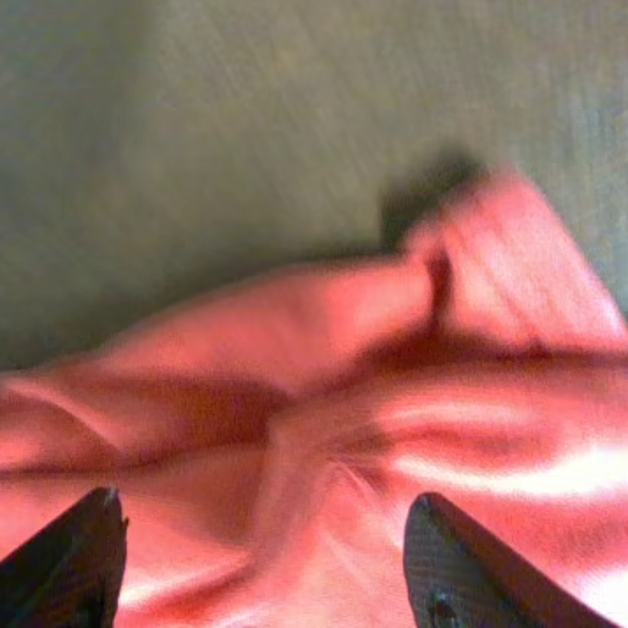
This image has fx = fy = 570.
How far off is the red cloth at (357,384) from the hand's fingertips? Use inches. 1.8 inches.
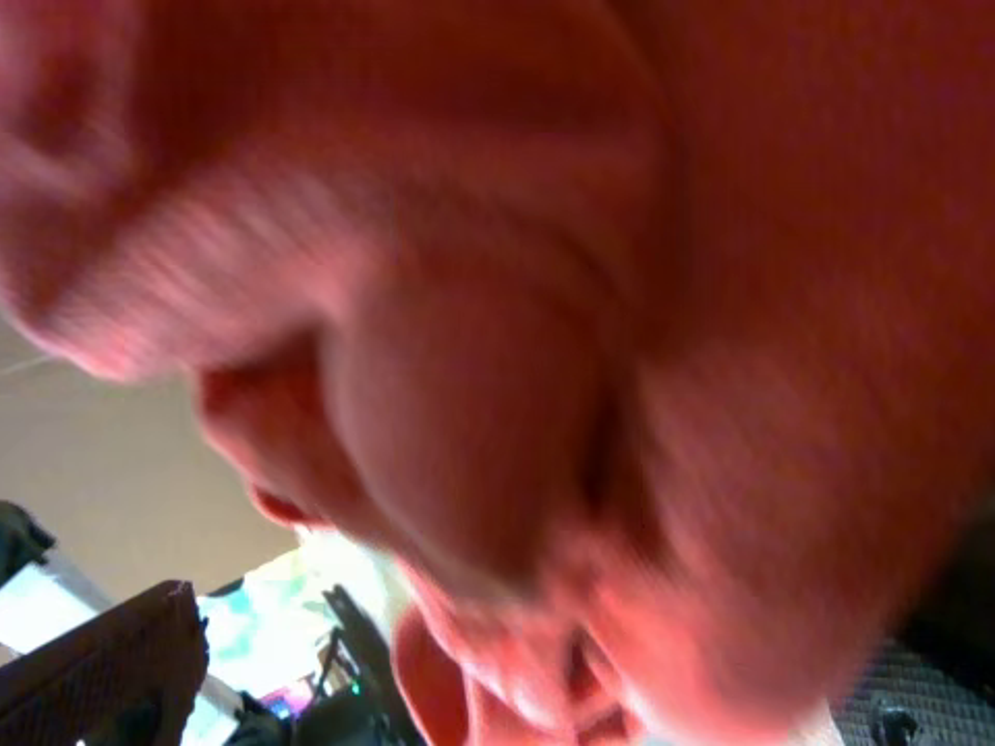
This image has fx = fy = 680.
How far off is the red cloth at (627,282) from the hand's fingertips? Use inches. 2.0 inches.
